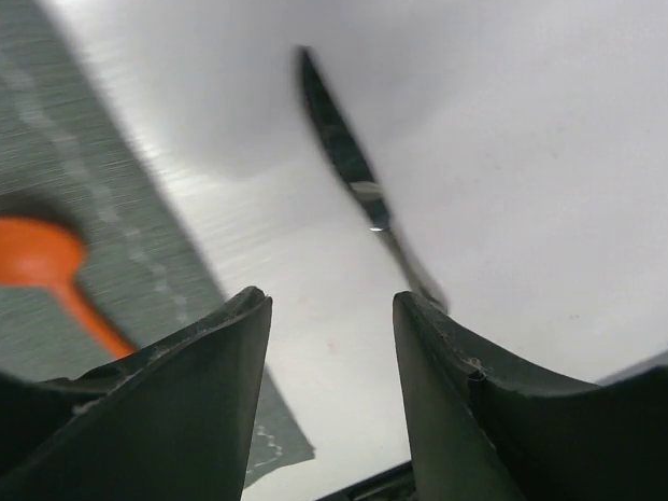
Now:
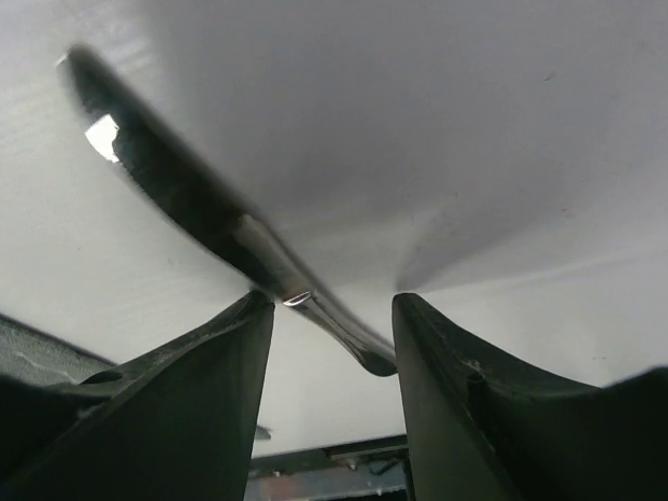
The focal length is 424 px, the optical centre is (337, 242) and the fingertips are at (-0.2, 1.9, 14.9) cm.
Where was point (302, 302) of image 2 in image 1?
[381, 230]
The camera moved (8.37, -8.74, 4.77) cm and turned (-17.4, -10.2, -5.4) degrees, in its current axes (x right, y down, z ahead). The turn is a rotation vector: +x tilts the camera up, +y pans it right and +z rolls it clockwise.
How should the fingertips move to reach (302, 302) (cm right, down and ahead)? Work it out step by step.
Match in image 1: (381, 230)
Lens distortion: small
With the camera's turn undone = (381, 230) rotated by (17.4, 10.2, 5.4) degrees = (472, 101)
Disparity in y = 101 - 302 = -201 px
Pixels from centre = 101 - 242 = -141 px
Depth = (focal length · move down - pixels from centre · move ahead) / disparity = (424 · (-8.74) - (-141) · 4.77) / (-201) = (-3705.76 - (-672.57)) / (-201) = -3033.19 / (-201) = 15.1 cm
Right of the camera = (x - centre x) · depth / focal length = (302 - 337) · 15.1 / 424 = -1.2 cm
Down from the camera = (y - centre y) · depth / focal length = (302 - 242) · 15.1 / 424 = 2.1 cm
Offset = (right, down, depth) - fingertips = (-1.2, 2.1, 15.1) - (-0.2, 1.9, 14.9) = (-1.0, 0.2, 0.2) cm
Would closing now pinch that exact spot? yes
